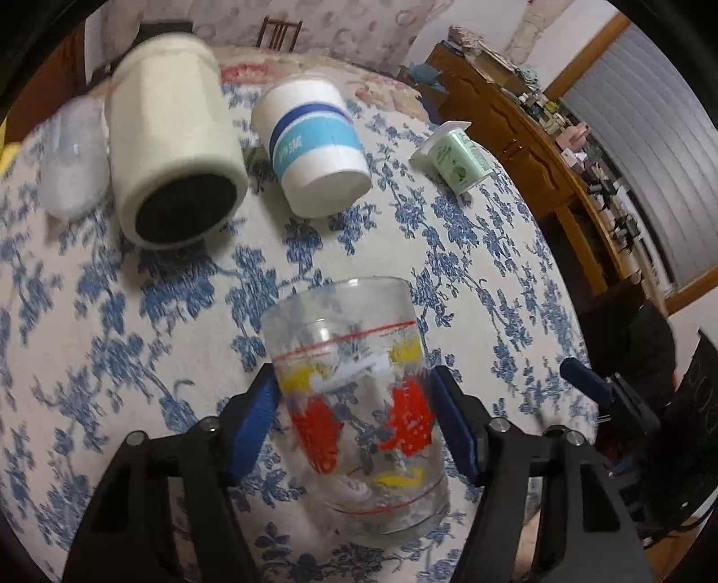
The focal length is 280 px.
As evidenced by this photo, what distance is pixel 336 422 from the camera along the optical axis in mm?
85

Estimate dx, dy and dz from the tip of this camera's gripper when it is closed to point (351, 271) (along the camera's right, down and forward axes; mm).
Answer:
(-3, -51, 38)

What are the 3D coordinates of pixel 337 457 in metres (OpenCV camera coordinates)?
(-0.007, 0.056, 0.085)

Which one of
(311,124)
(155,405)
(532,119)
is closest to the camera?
(155,405)

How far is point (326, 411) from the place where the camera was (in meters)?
0.086

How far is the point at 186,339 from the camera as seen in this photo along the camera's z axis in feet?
0.381

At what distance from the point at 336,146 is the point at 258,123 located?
0.211 ft

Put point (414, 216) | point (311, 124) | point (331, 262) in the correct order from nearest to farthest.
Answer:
point (311, 124)
point (331, 262)
point (414, 216)

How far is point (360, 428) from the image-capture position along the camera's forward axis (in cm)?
8.4

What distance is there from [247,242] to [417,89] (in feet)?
5.679

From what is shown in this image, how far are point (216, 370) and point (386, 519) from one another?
100 mm

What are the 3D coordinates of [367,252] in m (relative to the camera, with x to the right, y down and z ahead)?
(0.007, -0.030, 0.179)

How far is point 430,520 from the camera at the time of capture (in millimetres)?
81

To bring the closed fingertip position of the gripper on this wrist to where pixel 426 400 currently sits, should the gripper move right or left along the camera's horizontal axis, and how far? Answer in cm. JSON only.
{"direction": "right", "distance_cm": 2.7}

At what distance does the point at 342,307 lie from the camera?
0.090 m

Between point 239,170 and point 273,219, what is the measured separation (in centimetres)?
5.6

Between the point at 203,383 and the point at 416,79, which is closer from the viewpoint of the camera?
the point at 203,383

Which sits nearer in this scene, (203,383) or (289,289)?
(203,383)

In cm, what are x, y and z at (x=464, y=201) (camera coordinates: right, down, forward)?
(11.1, -9.9, 25.7)

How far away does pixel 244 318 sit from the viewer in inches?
5.22

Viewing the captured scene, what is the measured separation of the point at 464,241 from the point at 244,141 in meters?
0.203

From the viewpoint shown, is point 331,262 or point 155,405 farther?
point 331,262

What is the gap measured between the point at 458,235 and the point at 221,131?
0.652 feet

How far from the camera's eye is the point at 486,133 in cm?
119.5

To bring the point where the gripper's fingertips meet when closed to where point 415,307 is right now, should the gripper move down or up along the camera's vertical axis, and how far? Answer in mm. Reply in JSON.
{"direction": "up", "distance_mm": 29}

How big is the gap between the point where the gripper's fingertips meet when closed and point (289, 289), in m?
0.057

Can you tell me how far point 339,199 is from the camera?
0.161m
